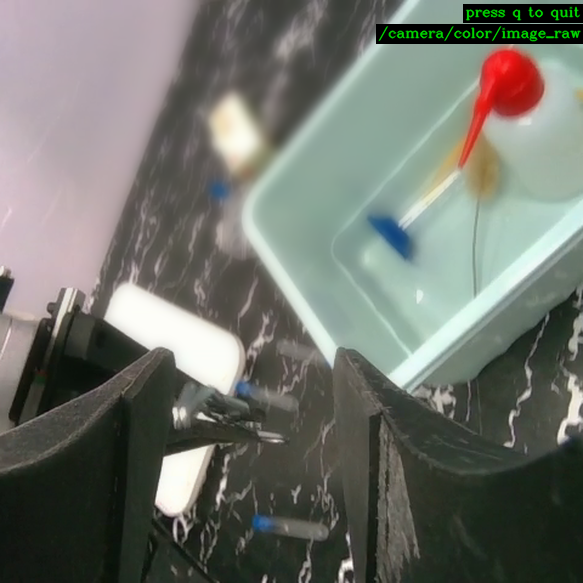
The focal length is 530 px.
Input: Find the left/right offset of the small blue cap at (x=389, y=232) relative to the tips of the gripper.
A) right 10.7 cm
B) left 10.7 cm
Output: A
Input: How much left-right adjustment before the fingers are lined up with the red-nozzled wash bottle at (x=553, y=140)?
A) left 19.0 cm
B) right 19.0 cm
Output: B
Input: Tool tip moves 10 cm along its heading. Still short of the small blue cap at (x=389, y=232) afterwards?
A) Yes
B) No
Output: A
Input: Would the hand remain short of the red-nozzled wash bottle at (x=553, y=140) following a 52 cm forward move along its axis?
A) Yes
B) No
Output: B
